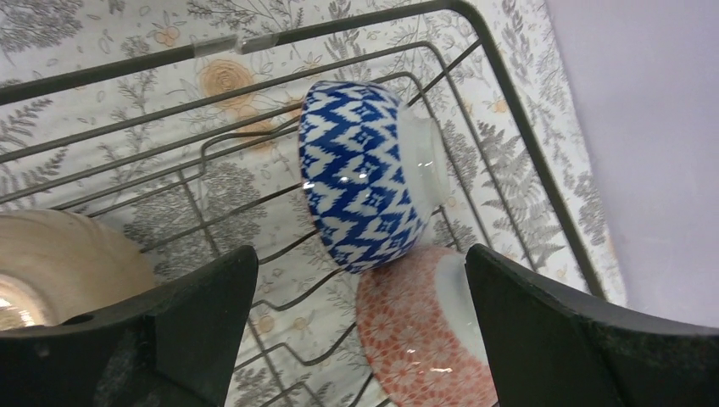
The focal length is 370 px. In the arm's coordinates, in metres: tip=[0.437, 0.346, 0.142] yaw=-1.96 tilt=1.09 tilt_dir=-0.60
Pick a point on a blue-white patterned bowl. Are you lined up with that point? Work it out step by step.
Blue-white patterned bowl: pixel (373, 167)
Spot straight below the gripper: (336, 256)
Gap right in the image ≈ 0.010 m
Gap up in the image ≈ 0.040 m
Image right, in the arm's axes = (cos(yaw), sin(yaw)) = (cos(-1.96), sin(-1.96)) = (-0.379, -0.925)
Image up, in the arm's axes = (-sin(yaw), cos(yaw)) = (0.925, -0.379)
Move = gap right · image right + gap up · image up = 0.010 · (-0.379, -0.925) + 0.040 · (0.925, -0.379) = (0.033, -0.024) m
Target = tip + move = (0.437, 0.346) + (0.033, -0.024) = (0.470, 0.322) m
Distance to move = √(0.033² + (-0.024)²) = 0.041 m
Lined up (within 0.02 m)? 0.041 ≥ 0.02, so no
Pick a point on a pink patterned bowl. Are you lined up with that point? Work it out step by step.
Pink patterned bowl: pixel (420, 337)
Spot straight below the gripper: (336, 256)
Gap right in the image ≈ 0.046 m
Gap up in the image ≈ -0.042 m
Image right, in the arm's axes = (cos(yaw), sin(yaw)) = (cos(-1.96), sin(-1.96)) = (-0.379, -0.925)
Image up, in the arm's axes = (-sin(yaw), cos(yaw)) = (0.925, -0.379)
Move = gap right · image right + gap up · image up = 0.046 · (-0.379, -0.925) + (-0.042) · (0.925, -0.379) = (-0.056, -0.027) m
Target = tip + move = (0.437, 0.346) + (-0.056, -0.027) = (0.381, 0.319) m
Distance to move = √((-0.056)² + (-0.027)²) = 0.062 m
Lined up (within 0.02 m)? 0.062 ≥ 0.02, so no
